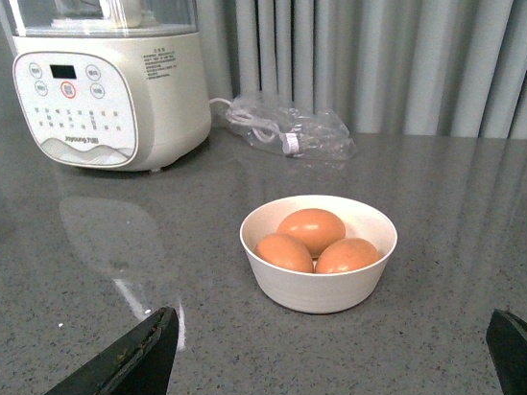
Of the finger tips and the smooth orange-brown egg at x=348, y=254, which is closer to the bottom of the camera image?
The finger tips are closer to the bottom edge than the smooth orange-brown egg at x=348, y=254.

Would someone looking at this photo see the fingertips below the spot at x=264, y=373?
No.

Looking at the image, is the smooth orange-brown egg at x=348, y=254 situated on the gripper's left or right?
It's right for the smooth orange-brown egg at x=348, y=254.

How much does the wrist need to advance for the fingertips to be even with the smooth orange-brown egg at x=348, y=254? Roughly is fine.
About 15 centimeters.

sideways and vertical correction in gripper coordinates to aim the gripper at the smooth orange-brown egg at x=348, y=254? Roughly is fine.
Go 3 centimeters to the right and 8 centimeters down.

